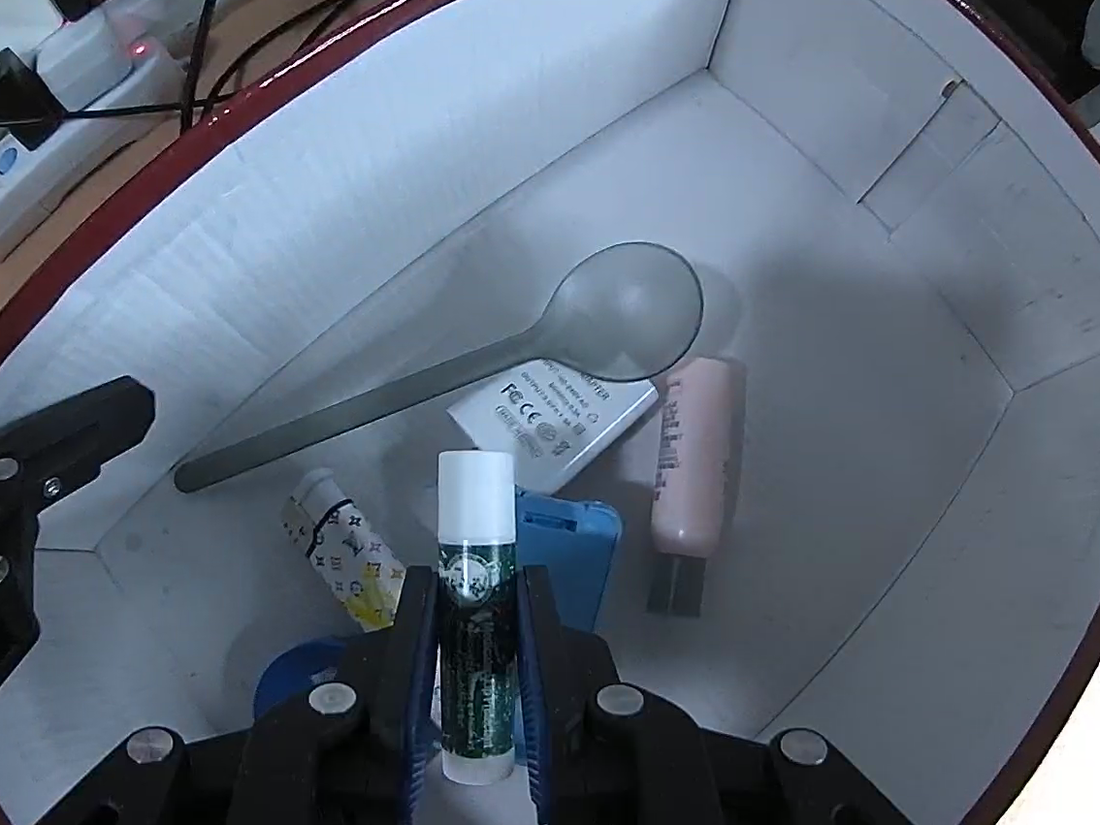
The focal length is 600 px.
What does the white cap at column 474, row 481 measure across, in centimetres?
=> About 1.5 cm, judging by the image.
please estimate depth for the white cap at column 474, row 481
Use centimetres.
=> Depth: 11.4 cm.
